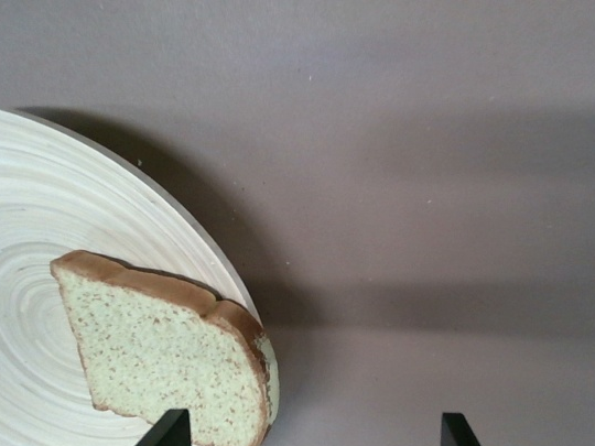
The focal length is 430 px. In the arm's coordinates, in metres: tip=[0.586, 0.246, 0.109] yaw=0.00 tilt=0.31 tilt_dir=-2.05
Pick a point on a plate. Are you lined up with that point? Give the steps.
Plate: at (58, 220)
Where the gripper would land: (353, 296)
Error right in the image: about -0.166 m
Error up in the image: about 0.052 m
Image right, in the arm's axes = (cos(yaw), sin(yaw)) = (cos(0.00), sin(0.00)) = (1.000, 0.000)
Image up, in the arm's axes = (-sin(yaw), cos(yaw)) = (0.000, 1.000)
Move = error right * image right + error up * image up = -0.166 * (1.000, 0.000) + 0.052 * (0.000, 1.000) = (-0.166, 0.052) m
Goal = tip + move = (0.586, 0.246) + (-0.166, 0.052) = (0.420, 0.298) m
Distance to move = sqrt((-0.166)^2 + 0.052^2) = 0.174 m
Lined up (within 0.02 m)? 0.174 >= 0.02, so no
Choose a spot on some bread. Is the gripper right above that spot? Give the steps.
Bread: at (163, 357)
Where the gripper would land: (353, 296)
Error right in the image: about -0.106 m
Error up in the image: about -0.023 m
Image right, in the arm's axes = (cos(yaw), sin(yaw)) = (cos(0.00), sin(0.00)) = (1.000, 0.000)
Image up, in the arm's axes = (-sin(yaw), cos(yaw)) = (0.000, 1.000)
Move = error right * image right + error up * image up = -0.106 * (1.000, 0.000) + (-0.023) * (0.000, 1.000) = (-0.106, -0.023) m
Goal = tip + move = (0.586, 0.246) + (-0.106, -0.023) = (0.480, 0.223) m
Distance to move = sqrt((-0.106)^2 + (-0.023)^2) = 0.108 m
Lined up (within 0.02 m)? 0.108 >= 0.02, so no
